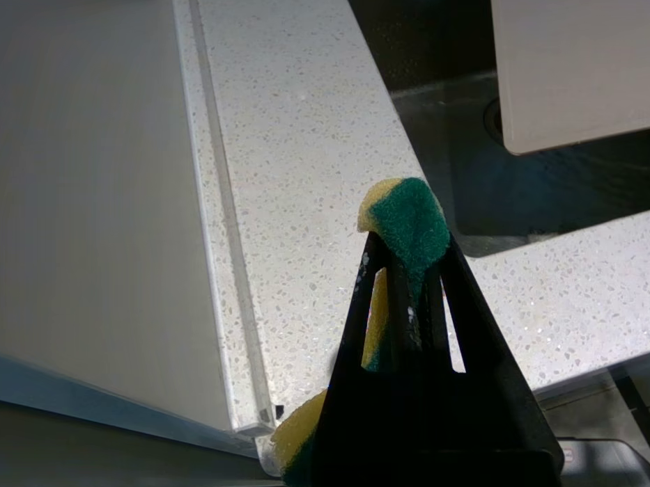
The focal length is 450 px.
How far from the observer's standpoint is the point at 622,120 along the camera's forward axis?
0.351 metres

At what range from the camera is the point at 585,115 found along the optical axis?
35.7 cm

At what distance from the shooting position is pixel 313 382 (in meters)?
0.301

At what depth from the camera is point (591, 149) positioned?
25.54 inches

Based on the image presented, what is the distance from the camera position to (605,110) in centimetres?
35.3

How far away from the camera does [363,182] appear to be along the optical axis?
37.3 cm

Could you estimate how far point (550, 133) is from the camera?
365 millimetres

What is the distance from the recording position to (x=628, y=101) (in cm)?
34.8

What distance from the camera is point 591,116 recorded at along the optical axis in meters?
0.356
